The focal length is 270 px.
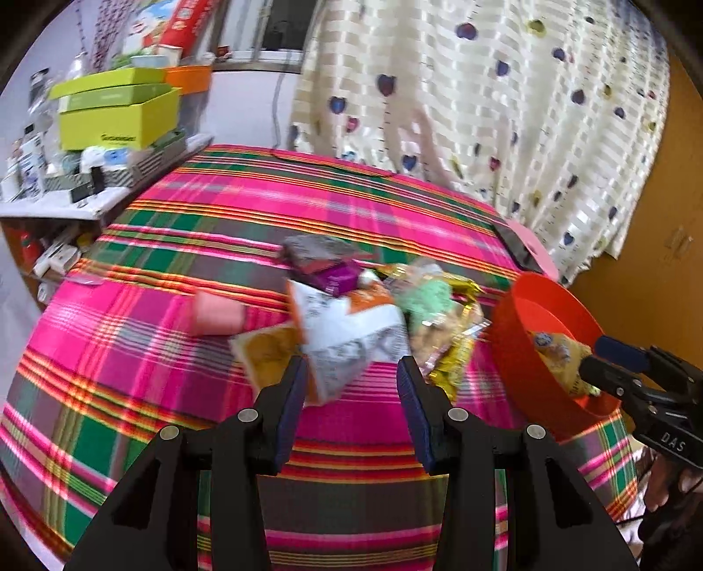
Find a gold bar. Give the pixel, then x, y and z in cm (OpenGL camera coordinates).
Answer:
(452,364), at (8.6, -5.8, -20.9)

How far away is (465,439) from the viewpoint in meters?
0.064

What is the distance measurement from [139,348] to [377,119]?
28.28 inches

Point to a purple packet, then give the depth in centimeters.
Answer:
[335,279], 22.9 centimeters

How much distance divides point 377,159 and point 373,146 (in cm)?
3.9

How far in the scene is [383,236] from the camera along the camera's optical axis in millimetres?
364

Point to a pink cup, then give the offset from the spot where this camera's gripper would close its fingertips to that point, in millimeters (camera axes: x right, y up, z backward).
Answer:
(218,314), offset (-97, 20, -52)

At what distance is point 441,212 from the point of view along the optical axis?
497 mm

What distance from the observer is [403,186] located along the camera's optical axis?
0.552 m

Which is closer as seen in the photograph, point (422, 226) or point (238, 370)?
point (238, 370)

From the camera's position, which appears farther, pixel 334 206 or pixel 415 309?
pixel 334 206

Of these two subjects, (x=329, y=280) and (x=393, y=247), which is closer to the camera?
(x=329, y=280)

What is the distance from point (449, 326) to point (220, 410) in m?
0.187

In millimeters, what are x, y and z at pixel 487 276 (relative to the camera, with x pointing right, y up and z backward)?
(207, 28, -369)

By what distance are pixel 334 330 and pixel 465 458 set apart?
0.423 ft

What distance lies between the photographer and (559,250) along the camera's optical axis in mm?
765

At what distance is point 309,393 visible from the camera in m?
0.177

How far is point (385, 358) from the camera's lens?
0.207 meters

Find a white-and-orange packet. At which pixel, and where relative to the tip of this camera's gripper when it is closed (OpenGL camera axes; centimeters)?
(351, 333), offset (0.2, 0.9, -4.7)

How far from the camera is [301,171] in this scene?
0.479 m

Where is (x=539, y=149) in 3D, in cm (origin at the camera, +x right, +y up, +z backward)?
(57.7, 44.1, -57.8)
